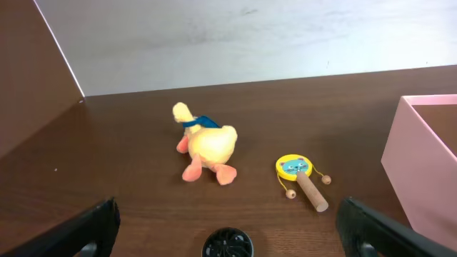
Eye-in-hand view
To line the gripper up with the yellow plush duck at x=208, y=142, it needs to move 3 centimeters to the left.
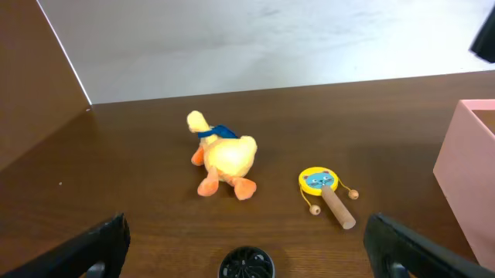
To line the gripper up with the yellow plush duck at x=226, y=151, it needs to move 3 centimeters to the left.
